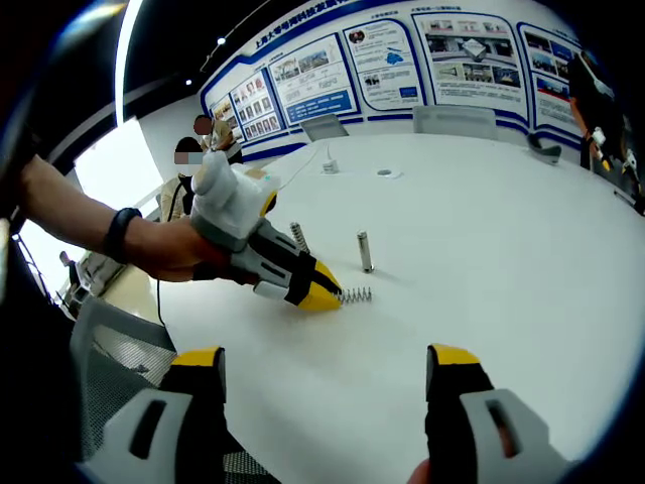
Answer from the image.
The camera's distance to the surface at (390, 373) comes out to 0.166 m.
Comparing how far the surface at (265, 128) and the surface at (475, 301) are from the camera, the nearer is the surface at (475, 301).
Straight-line distance, the surface at (390, 373) to the surface at (307, 226): 0.304 m.
Between the surface at (377, 262) and the surface at (318, 370), the one that lies farther from the camera is the surface at (377, 262).
Between the surface at (307, 226) and the surface at (392, 139), the nearer to the camera turns out to be the surface at (307, 226).
